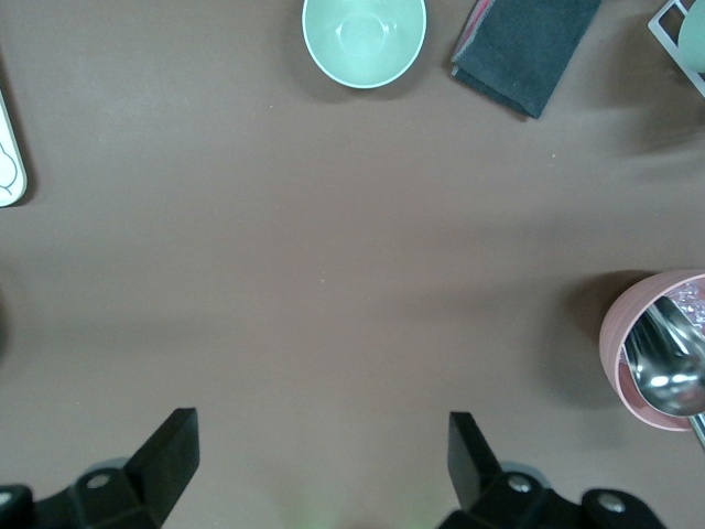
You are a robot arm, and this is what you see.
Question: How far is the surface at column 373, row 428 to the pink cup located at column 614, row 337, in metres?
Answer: Around 0.328 m, point to point.

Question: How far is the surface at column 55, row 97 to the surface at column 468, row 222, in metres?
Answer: Around 0.492 m, point to point.

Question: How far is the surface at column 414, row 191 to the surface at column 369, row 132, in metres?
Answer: Around 0.086 m, point to point.

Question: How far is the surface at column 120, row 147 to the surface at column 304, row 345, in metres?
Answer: Around 0.323 m, point to point.

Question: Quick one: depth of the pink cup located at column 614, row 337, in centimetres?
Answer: That's 49.3 cm.

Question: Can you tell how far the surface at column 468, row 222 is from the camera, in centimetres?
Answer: Its depth is about 52.2 cm.

